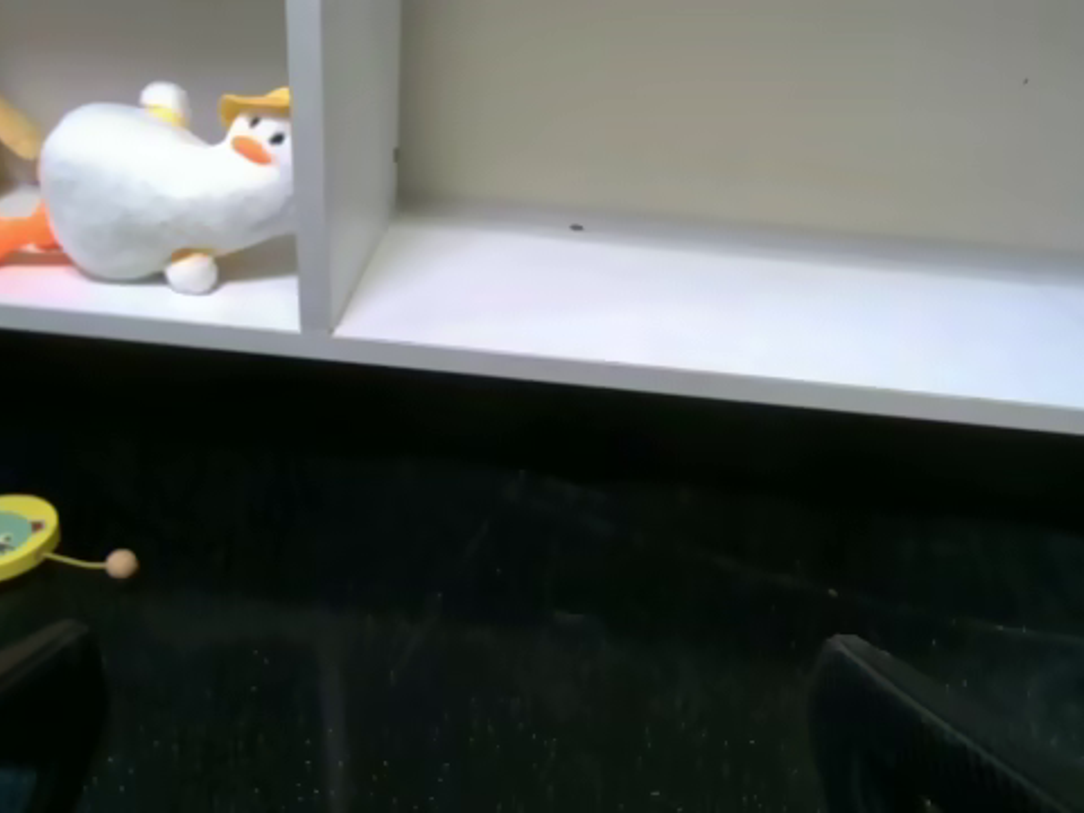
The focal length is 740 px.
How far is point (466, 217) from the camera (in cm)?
44.8
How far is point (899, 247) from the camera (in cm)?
44.7
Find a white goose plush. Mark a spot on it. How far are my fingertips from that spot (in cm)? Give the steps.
Where the fingertips would meet: at (459, 641), depth ~ 9.9 cm
White goose plush: at (161, 202), depth ~ 32.1 cm
Forward = object depth - fingertip depth = 32.1 - 9.9 = 22.2 cm
Right of the fingertips ~ -12.9 cm
Down from the fingertips ~ -12.3 cm
Total distance = sqrt(forward**2 + right**2 + down**2) = sqrt(22.2**2 + (-12.9)**2 + (-12.3)**2) = 28.5 cm
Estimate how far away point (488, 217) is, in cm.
44.9
